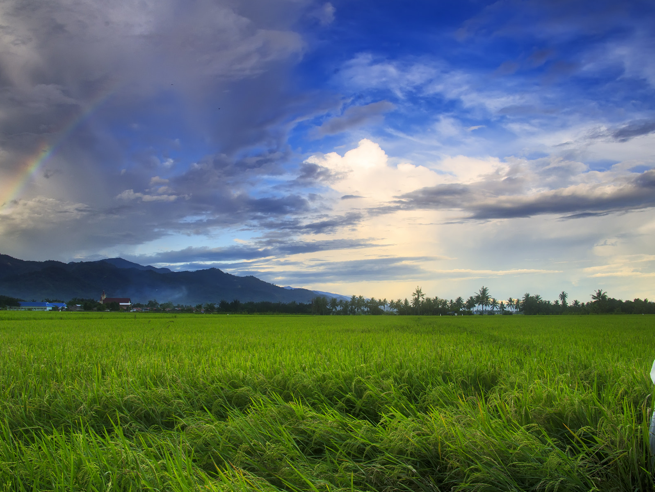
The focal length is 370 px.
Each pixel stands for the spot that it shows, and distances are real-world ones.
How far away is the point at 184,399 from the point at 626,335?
16719 millimetres

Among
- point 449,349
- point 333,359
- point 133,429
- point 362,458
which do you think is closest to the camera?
point 362,458

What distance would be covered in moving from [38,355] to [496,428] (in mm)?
8975

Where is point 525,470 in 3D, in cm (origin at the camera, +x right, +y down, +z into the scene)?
(131, 150, 249)

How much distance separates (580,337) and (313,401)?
13139 millimetres

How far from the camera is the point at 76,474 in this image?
99.6 inches

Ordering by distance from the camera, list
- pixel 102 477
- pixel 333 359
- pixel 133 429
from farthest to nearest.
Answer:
pixel 333 359 → pixel 133 429 → pixel 102 477

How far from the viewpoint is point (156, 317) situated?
166 feet

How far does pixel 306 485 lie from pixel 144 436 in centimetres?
211

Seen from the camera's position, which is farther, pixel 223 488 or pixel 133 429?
pixel 133 429

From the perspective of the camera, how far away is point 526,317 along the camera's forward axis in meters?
54.9

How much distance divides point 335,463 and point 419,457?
0.65 m

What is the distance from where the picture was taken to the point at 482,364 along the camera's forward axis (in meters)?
5.67

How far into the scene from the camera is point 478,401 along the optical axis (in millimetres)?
3635

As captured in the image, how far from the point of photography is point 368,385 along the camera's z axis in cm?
433

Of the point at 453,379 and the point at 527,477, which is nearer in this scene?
the point at 527,477

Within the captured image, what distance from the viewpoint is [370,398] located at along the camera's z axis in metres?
4.46

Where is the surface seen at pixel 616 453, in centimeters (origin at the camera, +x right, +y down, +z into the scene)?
(192, 139, 250)

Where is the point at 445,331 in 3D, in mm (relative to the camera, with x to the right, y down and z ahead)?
(6013, 4447, 19184)

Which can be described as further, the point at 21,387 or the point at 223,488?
the point at 21,387

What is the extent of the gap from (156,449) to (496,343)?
428 inches

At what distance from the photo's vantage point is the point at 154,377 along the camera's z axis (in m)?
5.52

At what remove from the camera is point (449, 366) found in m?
5.46
